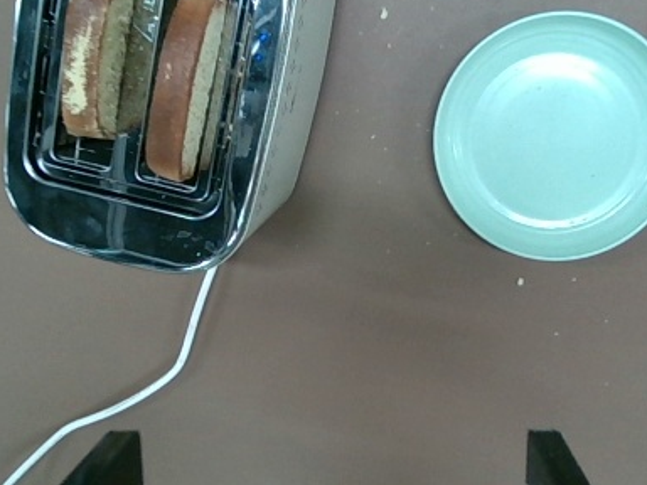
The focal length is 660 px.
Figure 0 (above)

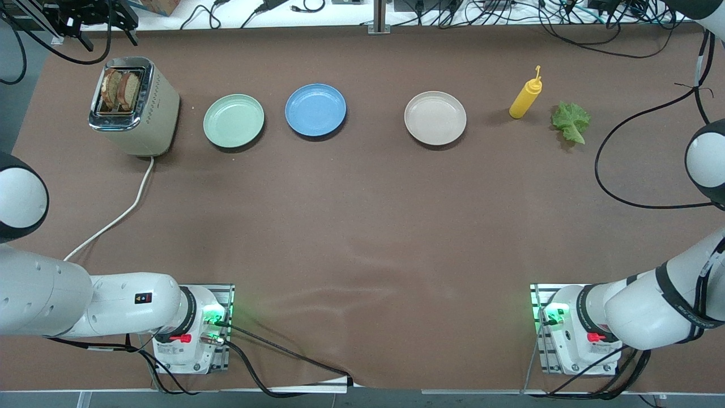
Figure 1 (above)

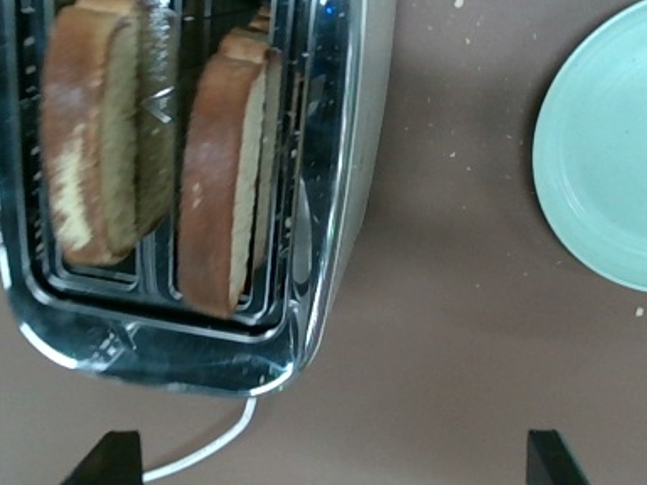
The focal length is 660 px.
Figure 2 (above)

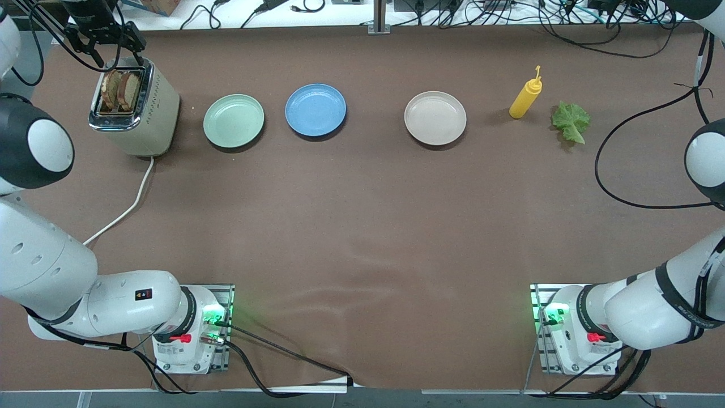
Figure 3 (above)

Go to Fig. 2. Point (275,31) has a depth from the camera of 24.5 centimeters.
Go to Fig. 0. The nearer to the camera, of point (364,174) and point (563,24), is point (563,24).
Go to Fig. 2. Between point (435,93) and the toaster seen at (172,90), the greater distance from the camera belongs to point (435,93).
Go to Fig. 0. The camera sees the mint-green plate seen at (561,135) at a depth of 51.4 centimeters.
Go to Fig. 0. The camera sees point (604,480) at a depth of 59.8 centimeters.
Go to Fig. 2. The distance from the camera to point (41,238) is 29.9 centimeters.
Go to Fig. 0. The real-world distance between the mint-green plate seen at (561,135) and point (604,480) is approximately 32.6 centimeters.
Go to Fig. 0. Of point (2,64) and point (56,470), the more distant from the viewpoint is point (56,470).
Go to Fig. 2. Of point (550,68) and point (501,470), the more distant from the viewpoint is point (501,470).
